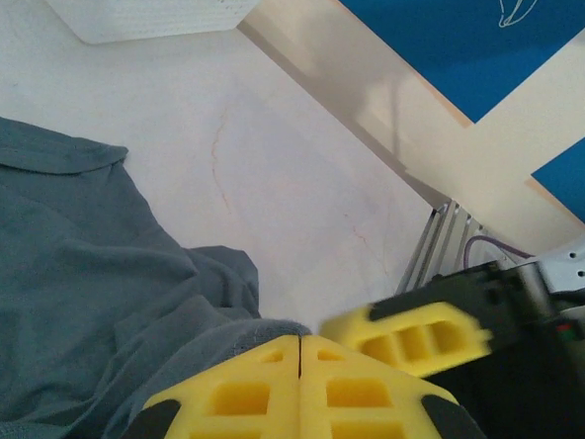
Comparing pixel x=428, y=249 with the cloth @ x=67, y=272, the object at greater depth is pixel x=428, y=249.
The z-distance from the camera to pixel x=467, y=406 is 6 in.
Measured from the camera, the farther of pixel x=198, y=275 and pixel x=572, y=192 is pixel x=572, y=192.
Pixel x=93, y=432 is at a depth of 9 in.
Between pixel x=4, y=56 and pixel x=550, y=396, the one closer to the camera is pixel x=550, y=396.
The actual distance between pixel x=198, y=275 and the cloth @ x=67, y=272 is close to 4 in.
